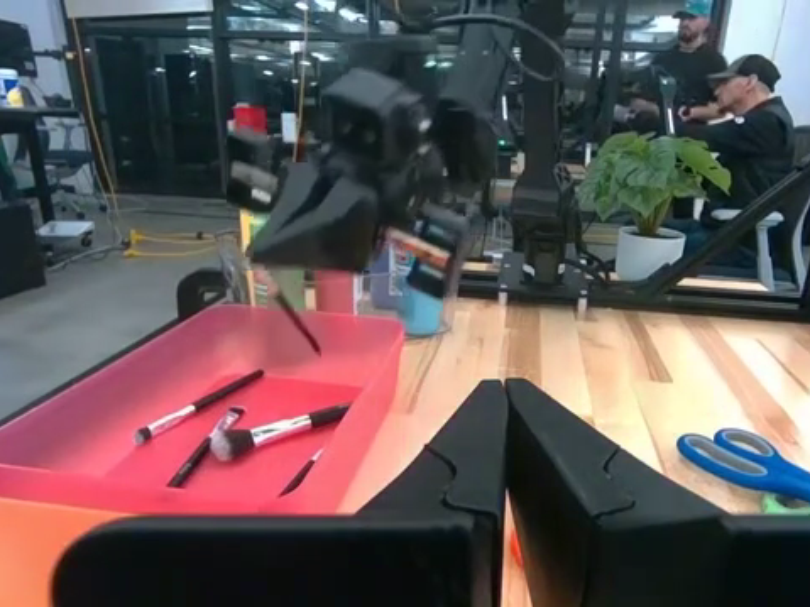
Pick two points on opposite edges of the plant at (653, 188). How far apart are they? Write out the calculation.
Actual span: about 13.7 cm
Endpoints: (638, 229), (672, 137)
Span in the image = sqrt((672 - 638)^2 + (229 - 137)^2) = 98 px
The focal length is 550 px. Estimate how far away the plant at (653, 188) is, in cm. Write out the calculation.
Distance from the camera = focal length * actual span / span in the image = 550 * 13.7 / 98 = 76.9 cm
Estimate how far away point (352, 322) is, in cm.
51.3
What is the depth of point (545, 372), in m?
0.567
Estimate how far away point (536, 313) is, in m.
0.733
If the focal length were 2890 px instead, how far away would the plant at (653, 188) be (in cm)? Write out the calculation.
Distance from the camera = focal length * actual span / span in the image = 2890 * 13.7 / 98 = 404.0 cm
